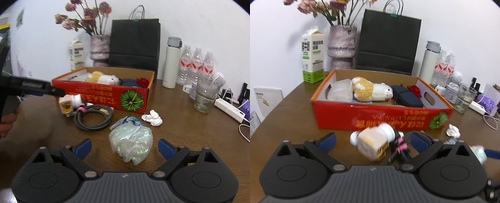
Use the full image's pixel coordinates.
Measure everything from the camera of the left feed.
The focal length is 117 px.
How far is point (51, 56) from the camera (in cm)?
86.5
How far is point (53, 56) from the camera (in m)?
0.857
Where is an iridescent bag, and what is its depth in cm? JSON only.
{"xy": [133, 140], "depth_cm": 15.4}
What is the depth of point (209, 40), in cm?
40.3
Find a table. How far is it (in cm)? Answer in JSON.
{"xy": [187, 133], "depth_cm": 24.2}
